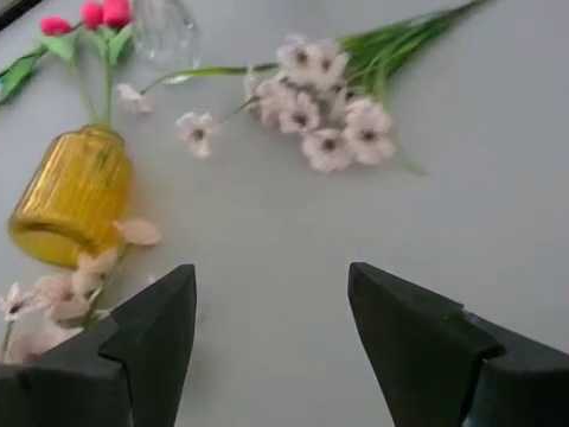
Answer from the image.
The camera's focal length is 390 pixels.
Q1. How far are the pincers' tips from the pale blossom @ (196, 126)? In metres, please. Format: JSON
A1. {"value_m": 0.182}

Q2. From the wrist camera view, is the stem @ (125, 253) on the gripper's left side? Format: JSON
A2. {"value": true}

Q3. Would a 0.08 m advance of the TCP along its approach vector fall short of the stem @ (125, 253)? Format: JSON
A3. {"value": true}

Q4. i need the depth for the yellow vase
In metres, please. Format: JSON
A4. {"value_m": 0.225}

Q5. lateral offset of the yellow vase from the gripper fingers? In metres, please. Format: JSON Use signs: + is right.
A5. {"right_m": -0.107}

